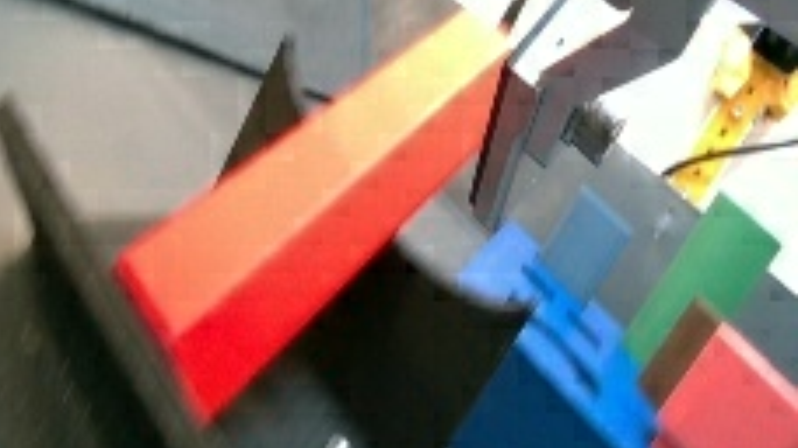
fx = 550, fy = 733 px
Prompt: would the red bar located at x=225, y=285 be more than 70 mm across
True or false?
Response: False

